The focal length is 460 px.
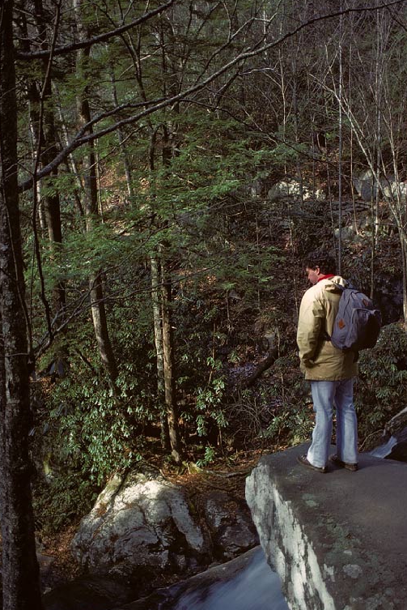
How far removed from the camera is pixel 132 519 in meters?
7.23

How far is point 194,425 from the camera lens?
344 inches

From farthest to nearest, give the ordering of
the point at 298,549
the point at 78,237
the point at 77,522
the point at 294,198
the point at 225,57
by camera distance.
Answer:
the point at 294,198 → the point at 225,57 → the point at 77,522 → the point at 78,237 → the point at 298,549

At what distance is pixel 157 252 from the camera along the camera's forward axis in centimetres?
614

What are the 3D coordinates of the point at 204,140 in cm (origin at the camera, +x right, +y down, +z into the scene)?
(1, -235, 666)

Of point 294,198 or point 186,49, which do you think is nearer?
point 186,49

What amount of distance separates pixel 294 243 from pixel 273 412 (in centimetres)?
576

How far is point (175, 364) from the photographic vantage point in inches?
316

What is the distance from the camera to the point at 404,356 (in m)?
9.78

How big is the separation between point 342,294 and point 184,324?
6.52m

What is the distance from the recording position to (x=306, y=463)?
453cm

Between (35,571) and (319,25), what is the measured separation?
1755cm

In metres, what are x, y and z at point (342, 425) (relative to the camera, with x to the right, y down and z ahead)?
(1.33, 1.16, 4.35)

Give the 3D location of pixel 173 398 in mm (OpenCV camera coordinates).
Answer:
(-524, 1632, 7986)

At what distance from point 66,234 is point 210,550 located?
5.74 metres

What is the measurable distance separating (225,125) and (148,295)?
2.96 meters

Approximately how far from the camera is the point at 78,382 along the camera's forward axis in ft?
28.0

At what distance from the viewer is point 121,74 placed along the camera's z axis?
6.83m

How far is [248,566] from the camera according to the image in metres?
5.33

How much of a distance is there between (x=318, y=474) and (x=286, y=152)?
13.5 ft

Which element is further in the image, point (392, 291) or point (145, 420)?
point (392, 291)

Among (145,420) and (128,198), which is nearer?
(128,198)

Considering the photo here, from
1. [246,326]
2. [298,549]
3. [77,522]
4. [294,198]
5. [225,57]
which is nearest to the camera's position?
[298,549]
